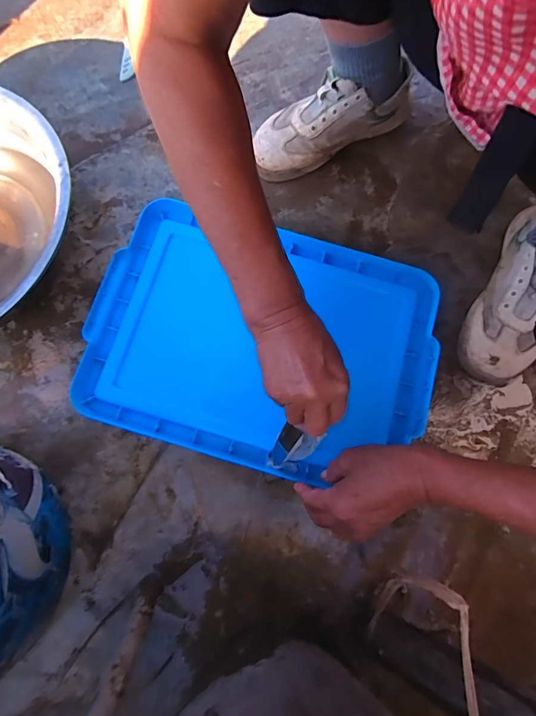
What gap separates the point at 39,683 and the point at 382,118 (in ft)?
2.59

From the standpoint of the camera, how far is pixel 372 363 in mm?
478

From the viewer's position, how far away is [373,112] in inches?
18.55

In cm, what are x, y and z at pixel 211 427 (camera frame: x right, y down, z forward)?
(-6.9, 8.2, 44.9)

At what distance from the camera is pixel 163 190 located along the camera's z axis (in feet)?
1.69

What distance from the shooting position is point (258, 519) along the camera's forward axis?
17.48 inches

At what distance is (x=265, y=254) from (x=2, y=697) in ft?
1.76

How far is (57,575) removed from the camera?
401 millimetres

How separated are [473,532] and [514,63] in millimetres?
457

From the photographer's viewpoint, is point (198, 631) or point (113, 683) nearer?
point (113, 683)

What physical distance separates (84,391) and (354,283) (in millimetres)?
368

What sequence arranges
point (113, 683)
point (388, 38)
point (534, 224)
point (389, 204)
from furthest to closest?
point (389, 204), point (534, 224), point (388, 38), point (113, 683)

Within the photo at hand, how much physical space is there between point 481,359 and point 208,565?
40.7cm

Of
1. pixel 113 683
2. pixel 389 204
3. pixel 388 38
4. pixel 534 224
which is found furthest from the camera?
pixel 389 204

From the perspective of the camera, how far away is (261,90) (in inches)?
21.43

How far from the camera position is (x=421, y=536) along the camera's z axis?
0.45 meters

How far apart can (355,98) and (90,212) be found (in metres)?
0.38

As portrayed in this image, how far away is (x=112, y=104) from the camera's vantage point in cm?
53.5

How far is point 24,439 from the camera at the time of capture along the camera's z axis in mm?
455

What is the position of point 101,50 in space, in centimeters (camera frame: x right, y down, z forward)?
(-25.9, -47.8, 54.9)

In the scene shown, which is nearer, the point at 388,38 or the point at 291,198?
the point at 388,38

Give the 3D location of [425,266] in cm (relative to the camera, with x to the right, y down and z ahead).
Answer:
(21.7, -12.7, 50.4)

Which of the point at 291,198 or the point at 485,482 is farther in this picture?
the point at 291,198
